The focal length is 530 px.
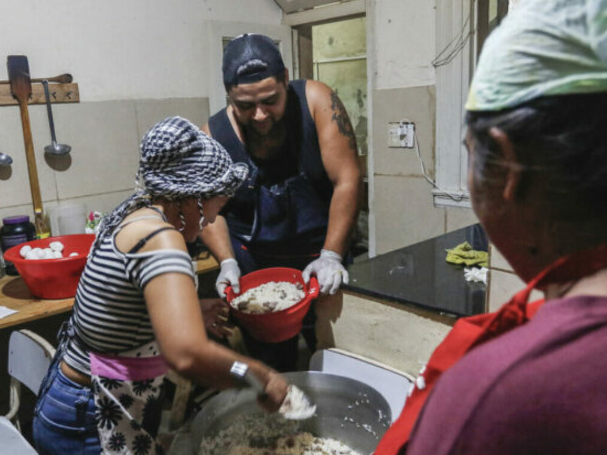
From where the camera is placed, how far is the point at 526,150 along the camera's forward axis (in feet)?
1.40

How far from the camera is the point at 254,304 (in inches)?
54.4

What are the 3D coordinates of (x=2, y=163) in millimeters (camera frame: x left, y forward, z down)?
(1342, 2289, -286)

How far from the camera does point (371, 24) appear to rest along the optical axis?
116 inches

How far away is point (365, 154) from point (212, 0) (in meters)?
2.00

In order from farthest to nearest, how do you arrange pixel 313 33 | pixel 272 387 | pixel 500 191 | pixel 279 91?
pixel 313 33 → pixel 279 91 → pixel 272 387 → pixel 500 191

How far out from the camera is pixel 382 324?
1.32 m

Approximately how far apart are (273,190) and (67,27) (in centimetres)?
144

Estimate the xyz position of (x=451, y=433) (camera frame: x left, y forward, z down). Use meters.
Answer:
(-0.11, 0.41, 0.16)

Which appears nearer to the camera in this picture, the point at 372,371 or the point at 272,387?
the point at 272,387

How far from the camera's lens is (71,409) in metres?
1.22

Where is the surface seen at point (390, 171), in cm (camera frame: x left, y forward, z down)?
(-49, 302, -32)

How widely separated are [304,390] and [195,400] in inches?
27.6

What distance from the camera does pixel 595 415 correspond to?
0.38 m

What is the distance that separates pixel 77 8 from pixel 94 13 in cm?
8

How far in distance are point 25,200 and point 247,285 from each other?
146 cm

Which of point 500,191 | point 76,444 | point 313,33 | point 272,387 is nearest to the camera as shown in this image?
point 500,191

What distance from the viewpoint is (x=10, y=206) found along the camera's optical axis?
2382 millimetres

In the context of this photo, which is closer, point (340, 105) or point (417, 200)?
point (340, 105)

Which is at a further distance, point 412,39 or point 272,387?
point 412,39

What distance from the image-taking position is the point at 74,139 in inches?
101

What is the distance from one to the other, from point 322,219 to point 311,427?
0.89m

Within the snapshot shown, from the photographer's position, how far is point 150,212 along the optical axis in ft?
3.70
